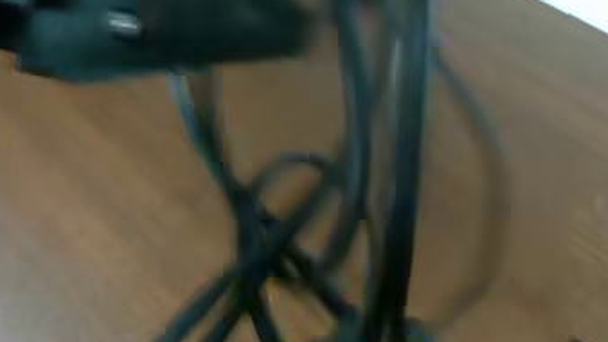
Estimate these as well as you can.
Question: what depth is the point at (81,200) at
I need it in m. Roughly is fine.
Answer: Roughly 0.50 metres

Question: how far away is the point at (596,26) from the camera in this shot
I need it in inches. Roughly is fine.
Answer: Roughly 23 inches

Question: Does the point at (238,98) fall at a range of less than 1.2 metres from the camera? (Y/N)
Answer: Y

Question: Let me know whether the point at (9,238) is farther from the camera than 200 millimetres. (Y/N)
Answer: Y

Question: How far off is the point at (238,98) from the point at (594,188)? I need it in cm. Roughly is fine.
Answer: Roughly 33 centimetres

